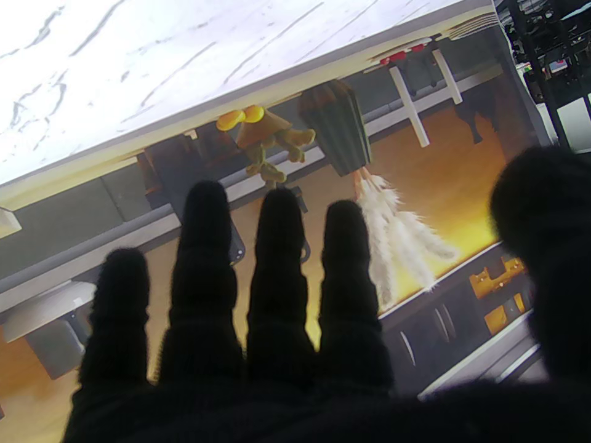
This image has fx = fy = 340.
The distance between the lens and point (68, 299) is 52.7 cm.
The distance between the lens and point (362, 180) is 71.4 cm.
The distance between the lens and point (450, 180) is 77.6 cm.
